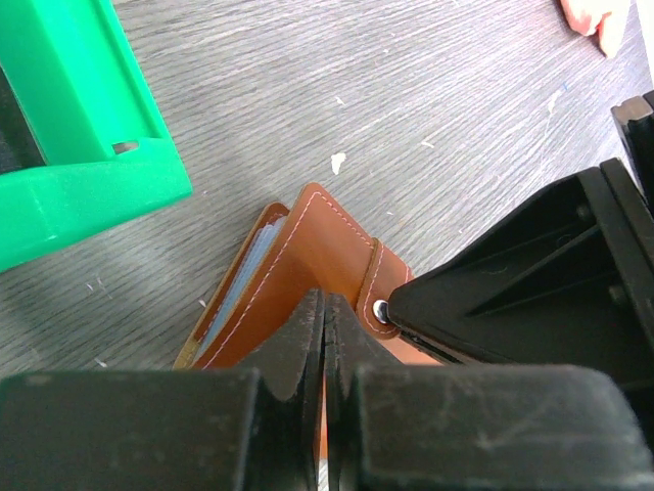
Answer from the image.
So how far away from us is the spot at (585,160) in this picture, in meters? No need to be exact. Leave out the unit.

0.37

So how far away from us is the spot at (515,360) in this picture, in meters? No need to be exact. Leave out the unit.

0.11

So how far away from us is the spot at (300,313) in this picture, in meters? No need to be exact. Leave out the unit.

0.12

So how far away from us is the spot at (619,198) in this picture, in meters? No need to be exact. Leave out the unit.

0.11

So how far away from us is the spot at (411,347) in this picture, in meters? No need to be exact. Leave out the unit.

0.17

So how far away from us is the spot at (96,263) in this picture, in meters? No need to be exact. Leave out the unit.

0.13

